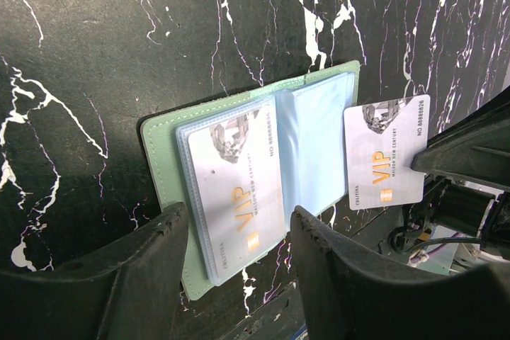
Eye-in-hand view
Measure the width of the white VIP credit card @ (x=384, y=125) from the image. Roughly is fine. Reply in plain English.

0.05 metres

